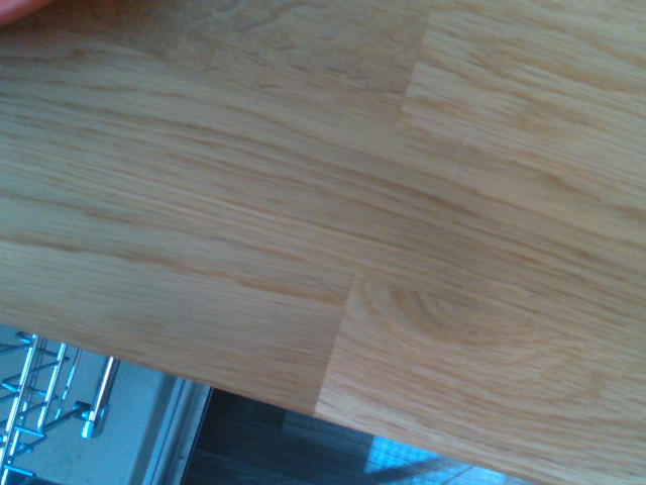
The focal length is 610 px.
Find out if the point at (503, 375) is farther than 40 cm from the camera
Reply YES or NO.
Answer:
NO
Distance of the point at (540, 429) from camera < 18 cm? Reply YES or NO.
Answer:
NO
From where this photo was taken, how far away is the point at (147, 73) (cm)? Digits only.
Answer:
23.5
Depth to the point at (71, 294), please. Measure in cm. Digits only.
Answer:
23.5
